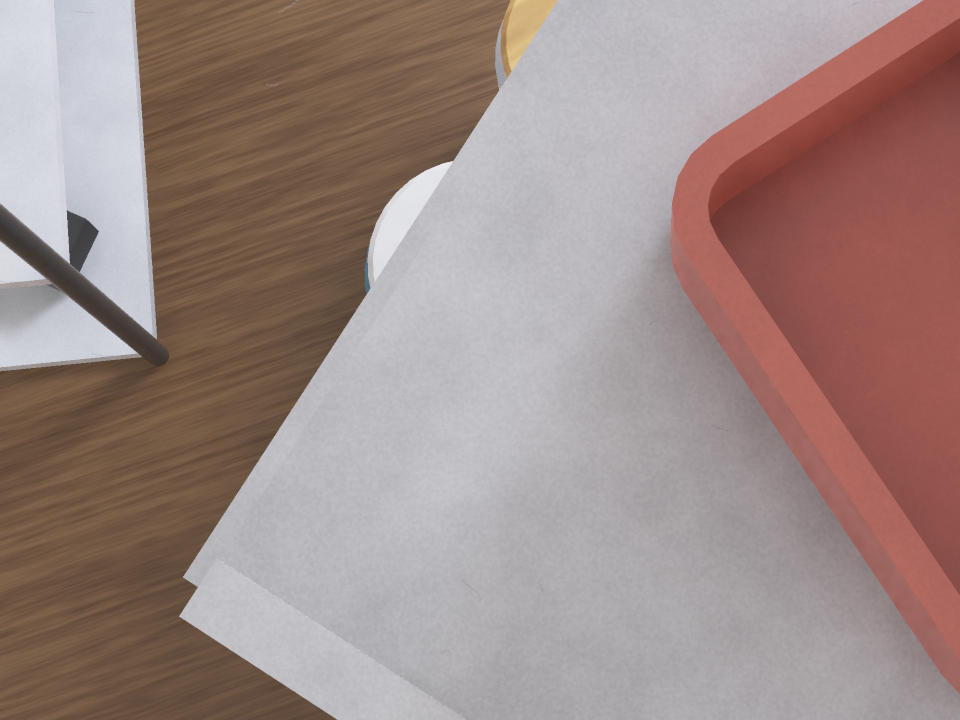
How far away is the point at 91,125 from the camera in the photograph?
93.9 cm

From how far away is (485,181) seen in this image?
17.95 inches

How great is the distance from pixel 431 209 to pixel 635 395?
5.2 centimetres

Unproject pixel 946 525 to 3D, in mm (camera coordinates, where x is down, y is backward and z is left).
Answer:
(30, -437, -84)

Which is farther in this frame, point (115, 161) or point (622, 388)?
point (115, 161)

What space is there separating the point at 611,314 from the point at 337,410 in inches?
2.12

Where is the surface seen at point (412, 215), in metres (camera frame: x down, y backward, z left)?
(-0.047, -0.795, 0.022)

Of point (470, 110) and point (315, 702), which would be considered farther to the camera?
point (470, 110)

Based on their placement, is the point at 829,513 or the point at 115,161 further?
the point at 115,161

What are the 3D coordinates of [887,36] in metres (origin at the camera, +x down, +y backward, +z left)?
(-0.056, -0.423, -0.071)

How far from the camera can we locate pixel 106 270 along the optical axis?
929 millimetres

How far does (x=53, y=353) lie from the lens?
0.93 meters

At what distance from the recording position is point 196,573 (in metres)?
0.45

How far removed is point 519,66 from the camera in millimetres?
459

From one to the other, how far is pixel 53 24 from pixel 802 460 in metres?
0.43

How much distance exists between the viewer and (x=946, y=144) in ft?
1.47

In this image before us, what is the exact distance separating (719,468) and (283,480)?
0.08 m

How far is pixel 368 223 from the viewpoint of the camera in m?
0.93

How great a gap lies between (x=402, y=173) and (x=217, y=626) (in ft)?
1.66

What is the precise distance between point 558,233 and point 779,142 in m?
0.05

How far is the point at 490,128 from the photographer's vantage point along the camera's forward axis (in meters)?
0.46
